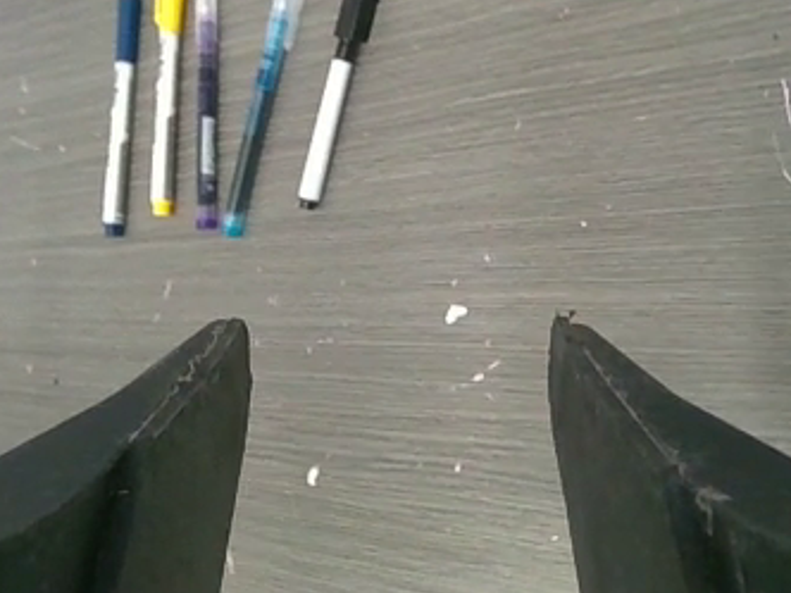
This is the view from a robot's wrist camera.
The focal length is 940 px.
Measured sideways from the fingers, the position of the white pen at <356, 20> is 20 millimetres left.
The forward distance from the fingertips along the tool axis to the white pen at <356, 20> is 263 millimetres.
